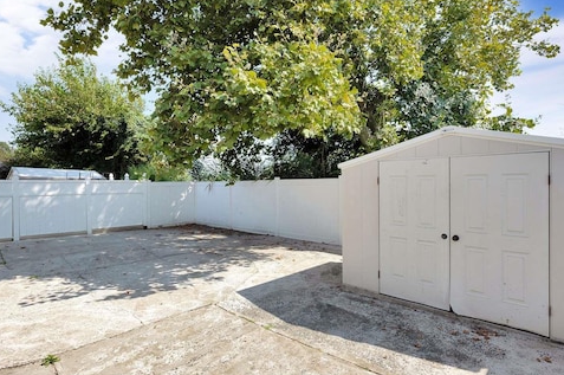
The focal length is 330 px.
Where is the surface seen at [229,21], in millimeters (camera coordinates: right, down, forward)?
(-1122, -3599, 7245)

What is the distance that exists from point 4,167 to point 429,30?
2339 centimetres

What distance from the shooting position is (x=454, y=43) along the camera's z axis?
28.5ft

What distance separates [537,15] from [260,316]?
35.4 feet

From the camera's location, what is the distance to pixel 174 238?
403 inches

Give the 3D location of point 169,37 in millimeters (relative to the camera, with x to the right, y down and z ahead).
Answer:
(-2121, -2848, 6356)

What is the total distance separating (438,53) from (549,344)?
7940 millimetres

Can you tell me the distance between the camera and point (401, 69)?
298 inches

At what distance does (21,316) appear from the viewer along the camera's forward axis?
4.35m

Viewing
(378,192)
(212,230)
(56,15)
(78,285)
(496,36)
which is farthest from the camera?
(212,230)

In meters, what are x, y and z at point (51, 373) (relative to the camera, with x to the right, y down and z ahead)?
(-2.03, 1.64, 3.02)

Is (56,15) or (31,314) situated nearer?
(31,314)

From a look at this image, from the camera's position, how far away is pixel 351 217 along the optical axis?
5.14 meters

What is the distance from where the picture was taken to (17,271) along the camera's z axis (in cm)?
656

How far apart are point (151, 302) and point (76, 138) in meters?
16.7

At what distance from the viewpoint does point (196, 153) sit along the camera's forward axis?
7.12 metres

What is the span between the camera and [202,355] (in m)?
3.24

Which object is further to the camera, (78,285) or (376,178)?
(78,285)

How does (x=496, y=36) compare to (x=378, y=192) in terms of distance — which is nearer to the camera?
(x=378, y=192)

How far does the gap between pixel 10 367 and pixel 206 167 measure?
12.3 m

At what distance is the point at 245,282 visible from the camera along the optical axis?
5642 millimetres

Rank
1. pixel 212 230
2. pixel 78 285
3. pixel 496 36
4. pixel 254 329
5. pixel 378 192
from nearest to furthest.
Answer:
pixel 254 329 → pixel 378 192 → pixel 78 285 → pixel 496 36 → pixel 212 230

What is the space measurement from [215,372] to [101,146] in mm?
17456
